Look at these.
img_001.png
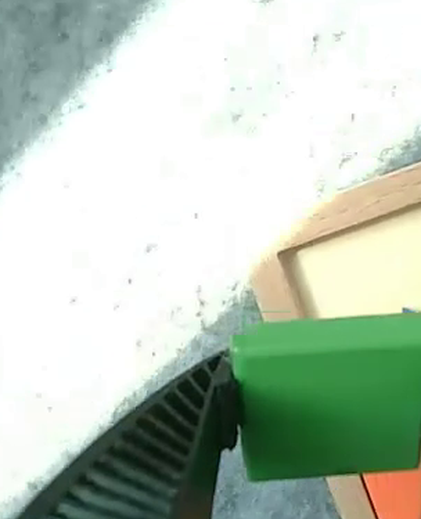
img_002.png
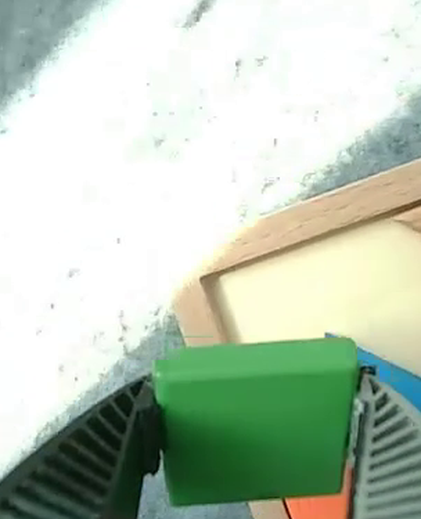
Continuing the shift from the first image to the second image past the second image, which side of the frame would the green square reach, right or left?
Left
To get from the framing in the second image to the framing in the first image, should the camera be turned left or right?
Left
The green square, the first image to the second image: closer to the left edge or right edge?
Left edge
